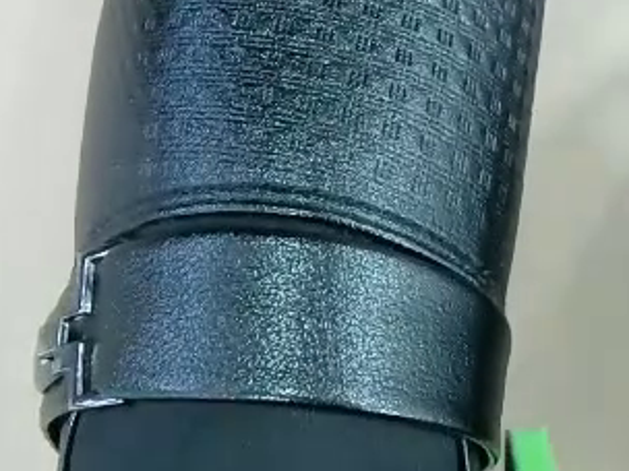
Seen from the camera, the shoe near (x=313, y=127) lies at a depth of 0.10 m.
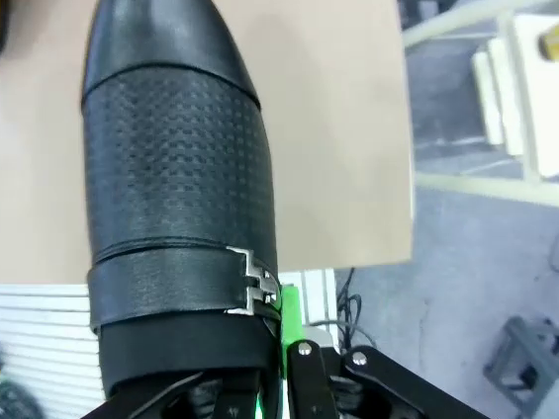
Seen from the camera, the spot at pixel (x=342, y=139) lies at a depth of 0.33 m.
